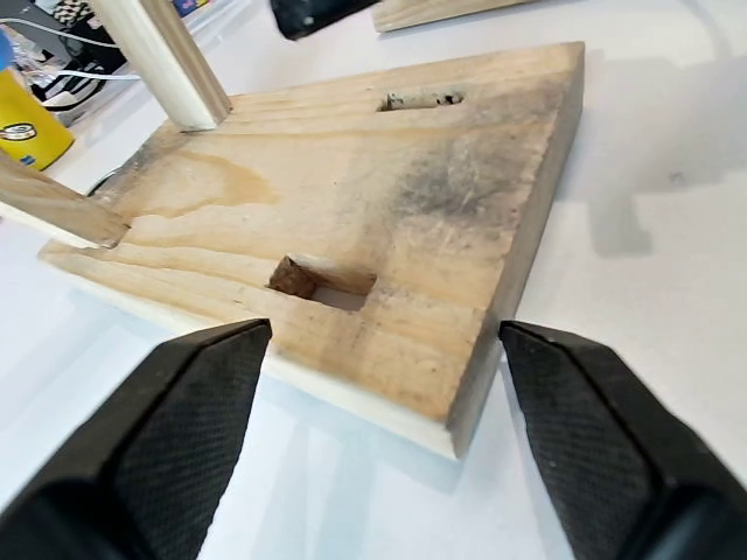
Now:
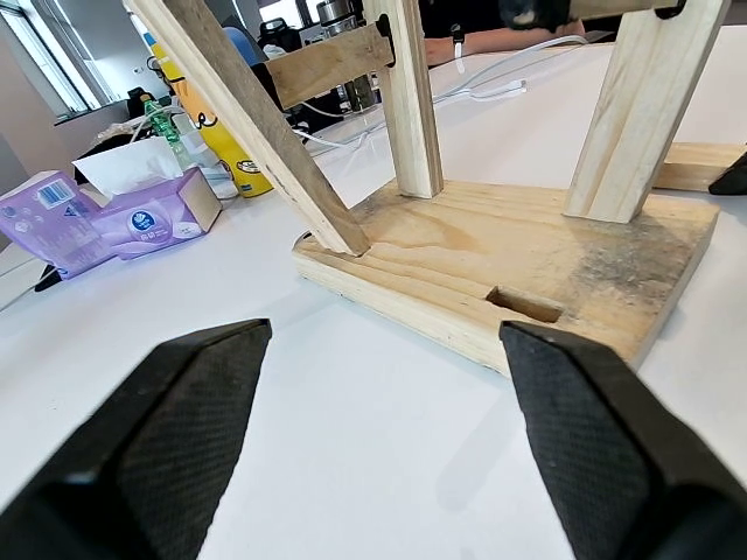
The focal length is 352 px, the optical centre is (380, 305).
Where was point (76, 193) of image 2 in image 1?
out of view
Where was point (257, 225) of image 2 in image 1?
hidden
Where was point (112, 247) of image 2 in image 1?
out of view
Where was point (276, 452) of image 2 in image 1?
hidden
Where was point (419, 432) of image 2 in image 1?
hidden
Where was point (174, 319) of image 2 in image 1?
out of view
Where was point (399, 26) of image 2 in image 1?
out of view
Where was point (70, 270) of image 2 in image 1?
out of view
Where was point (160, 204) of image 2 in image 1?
out of view
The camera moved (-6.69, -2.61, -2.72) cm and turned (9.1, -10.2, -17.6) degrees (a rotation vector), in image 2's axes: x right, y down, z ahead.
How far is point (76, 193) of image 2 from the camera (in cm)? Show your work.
Match in image 1: out of view, so can't triangulate
Estimated depth ≈ 43.8 cm
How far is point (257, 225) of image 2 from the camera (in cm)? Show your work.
Match in image 1: hidden, so can't triangulate
Estimated depth ≈ 42.1 cm
